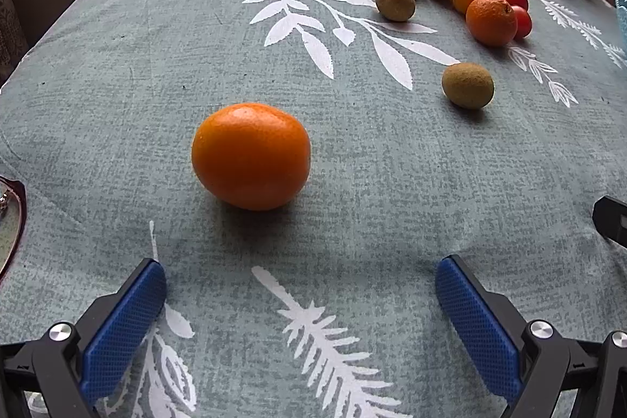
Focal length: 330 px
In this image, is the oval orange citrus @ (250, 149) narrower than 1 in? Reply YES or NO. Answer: NO.
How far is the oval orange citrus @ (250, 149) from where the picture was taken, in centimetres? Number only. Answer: 10.1
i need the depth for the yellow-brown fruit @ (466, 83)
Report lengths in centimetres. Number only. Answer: 14.6
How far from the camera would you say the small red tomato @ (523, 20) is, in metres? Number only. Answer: 0.197
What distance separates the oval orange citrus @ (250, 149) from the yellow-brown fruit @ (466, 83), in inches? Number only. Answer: 4.5
